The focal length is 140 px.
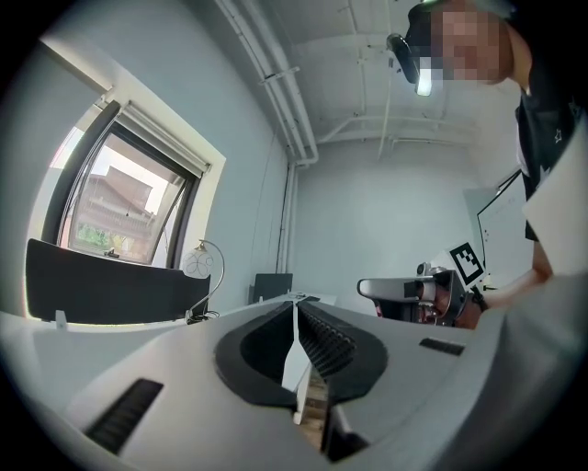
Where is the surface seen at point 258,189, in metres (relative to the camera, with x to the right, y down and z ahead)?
(-0.340, -0.439, 1.283)

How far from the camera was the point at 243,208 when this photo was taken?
107.9cm

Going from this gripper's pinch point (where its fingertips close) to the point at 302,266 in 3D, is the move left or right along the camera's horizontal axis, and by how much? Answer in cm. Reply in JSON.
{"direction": "right", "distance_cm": 11.4}

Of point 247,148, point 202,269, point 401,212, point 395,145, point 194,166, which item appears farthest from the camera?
point 395,145

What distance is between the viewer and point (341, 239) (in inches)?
71.93

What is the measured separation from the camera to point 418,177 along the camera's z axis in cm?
168.2

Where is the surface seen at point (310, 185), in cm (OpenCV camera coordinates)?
(26.4, -81.3, 217.1)

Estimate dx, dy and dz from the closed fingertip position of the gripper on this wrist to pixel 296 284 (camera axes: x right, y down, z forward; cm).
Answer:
(2.6, 62.2, 172.5)

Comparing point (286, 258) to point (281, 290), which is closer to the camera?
point (281, 290)

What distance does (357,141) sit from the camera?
2.155m

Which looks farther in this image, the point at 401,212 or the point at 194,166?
the point at 401,212

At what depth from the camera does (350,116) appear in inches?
71.62

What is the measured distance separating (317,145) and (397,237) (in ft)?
6.965

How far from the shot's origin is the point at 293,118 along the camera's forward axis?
1.408 meters

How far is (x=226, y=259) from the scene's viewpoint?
896mm

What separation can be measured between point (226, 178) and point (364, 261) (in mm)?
1762

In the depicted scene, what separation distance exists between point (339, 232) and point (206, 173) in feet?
5.454

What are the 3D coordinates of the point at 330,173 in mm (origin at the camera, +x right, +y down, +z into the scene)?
(599, -1020, 2132)

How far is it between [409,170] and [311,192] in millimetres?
1677

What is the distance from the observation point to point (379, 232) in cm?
170.4

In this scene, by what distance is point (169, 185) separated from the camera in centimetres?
79.3

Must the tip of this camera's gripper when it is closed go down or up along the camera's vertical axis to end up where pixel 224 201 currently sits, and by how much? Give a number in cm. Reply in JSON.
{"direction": "up", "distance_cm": 28.8}

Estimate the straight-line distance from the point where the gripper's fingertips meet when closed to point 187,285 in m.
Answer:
0.691

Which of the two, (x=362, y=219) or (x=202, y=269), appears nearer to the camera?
(x=202, y=269)

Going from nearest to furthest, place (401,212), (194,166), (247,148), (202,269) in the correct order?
(202,269) → (194,166) → (247,148) → (401,212)

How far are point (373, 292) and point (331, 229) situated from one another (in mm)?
1787

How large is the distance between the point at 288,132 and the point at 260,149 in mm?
654
